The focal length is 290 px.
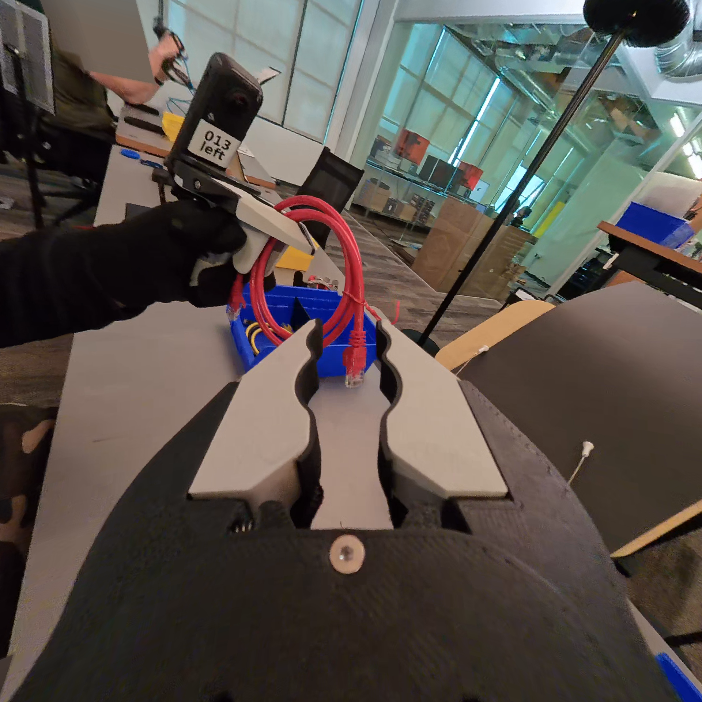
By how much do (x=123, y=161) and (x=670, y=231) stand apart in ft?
7.43

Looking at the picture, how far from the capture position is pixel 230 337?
2.065ft

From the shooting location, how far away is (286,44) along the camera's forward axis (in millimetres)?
3931

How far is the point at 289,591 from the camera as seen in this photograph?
4.5 cm

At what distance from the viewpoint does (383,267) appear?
361.8cm

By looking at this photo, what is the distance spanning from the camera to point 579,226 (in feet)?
12.61

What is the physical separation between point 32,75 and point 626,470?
216.8 centimetres

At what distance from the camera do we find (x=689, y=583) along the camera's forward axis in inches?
60.32

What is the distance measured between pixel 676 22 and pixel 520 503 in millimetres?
2134

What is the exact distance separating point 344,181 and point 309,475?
1.79 meters

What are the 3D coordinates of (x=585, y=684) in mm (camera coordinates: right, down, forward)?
(30, 42, 37)

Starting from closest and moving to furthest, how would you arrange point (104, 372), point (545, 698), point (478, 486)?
point (545, 698)
point (478, 486)
point (104, 372)

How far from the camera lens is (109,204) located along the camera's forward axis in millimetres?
918

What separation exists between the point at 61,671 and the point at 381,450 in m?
0.06

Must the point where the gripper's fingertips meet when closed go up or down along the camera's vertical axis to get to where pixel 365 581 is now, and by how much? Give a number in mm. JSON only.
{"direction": "down", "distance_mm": 51}

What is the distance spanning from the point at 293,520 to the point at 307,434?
0.38 metres

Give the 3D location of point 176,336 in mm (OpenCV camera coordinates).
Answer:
(-341, -29, 577)

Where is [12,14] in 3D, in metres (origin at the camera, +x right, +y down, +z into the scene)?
(-1.236, -1.227, 1.075)

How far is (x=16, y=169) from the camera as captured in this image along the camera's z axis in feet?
7.16

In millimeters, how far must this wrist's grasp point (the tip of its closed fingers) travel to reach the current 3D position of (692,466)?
464

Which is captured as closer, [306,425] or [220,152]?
[306,425]

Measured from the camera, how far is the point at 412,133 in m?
4.90

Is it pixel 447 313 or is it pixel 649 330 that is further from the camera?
pixel 447 313

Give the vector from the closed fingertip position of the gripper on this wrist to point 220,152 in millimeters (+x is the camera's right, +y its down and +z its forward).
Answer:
(-124, -174, 127)

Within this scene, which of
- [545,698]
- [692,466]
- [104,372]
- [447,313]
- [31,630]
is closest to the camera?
[545,698]

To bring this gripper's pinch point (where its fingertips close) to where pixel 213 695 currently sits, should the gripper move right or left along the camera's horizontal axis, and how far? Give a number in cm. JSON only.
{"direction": "left", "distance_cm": 1.8}

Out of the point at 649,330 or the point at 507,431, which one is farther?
the point at 649,330
